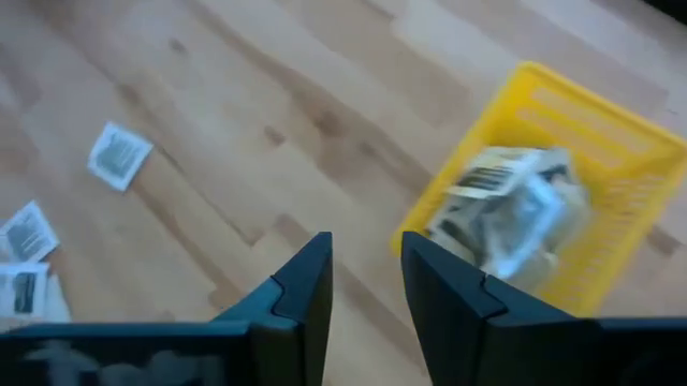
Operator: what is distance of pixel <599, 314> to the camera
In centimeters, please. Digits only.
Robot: 24.2
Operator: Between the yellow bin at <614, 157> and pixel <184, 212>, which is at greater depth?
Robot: pixel <184, 212>
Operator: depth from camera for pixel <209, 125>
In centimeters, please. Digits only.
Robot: 32.0
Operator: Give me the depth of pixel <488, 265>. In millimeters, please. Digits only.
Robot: 219
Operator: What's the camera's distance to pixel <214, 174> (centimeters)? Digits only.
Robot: 31.1
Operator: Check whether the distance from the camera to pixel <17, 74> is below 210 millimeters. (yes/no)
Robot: No.
